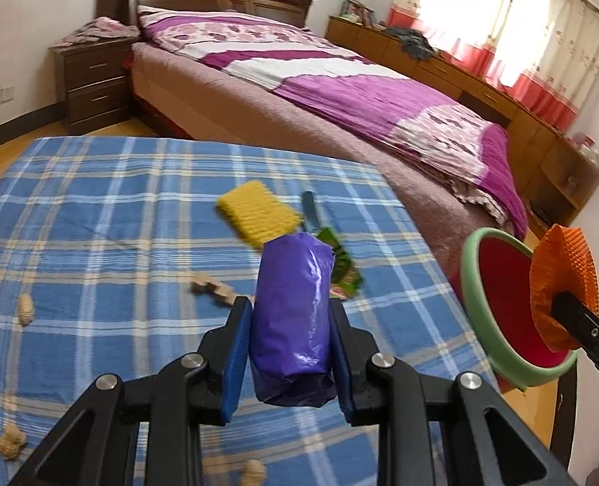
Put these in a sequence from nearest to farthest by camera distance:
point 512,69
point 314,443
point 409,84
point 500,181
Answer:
point 314,443, point 500,181, point 409,84, point 512,69

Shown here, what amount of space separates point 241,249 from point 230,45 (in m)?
1.463

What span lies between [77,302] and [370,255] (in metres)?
0.290

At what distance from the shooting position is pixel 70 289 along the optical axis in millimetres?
186

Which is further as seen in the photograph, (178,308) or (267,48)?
(267,48)

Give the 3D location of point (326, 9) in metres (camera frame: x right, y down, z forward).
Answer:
(0.334, -2.651, 2.555)

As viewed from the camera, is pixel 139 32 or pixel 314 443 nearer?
pixel 314 443

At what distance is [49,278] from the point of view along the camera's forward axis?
0.183m

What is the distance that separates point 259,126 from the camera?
89.4 cm

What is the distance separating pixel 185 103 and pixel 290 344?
1.255 m

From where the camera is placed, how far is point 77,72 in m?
0.973

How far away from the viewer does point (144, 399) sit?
0.210ft

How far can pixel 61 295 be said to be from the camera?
0.179m

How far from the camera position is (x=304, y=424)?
6.95 inches

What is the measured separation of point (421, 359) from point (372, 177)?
303mm

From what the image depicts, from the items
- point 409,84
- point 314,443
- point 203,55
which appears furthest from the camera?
point 409,84

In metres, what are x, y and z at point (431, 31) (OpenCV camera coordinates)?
(1.513, -2.360, 2.413)

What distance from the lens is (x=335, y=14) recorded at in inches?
106.92

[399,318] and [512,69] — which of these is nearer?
[399,318]

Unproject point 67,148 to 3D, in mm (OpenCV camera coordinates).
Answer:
(-323, -129, 299)

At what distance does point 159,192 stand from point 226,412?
0.280m

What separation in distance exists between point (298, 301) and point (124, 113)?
1.794m

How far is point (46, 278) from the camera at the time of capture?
18.1 cm
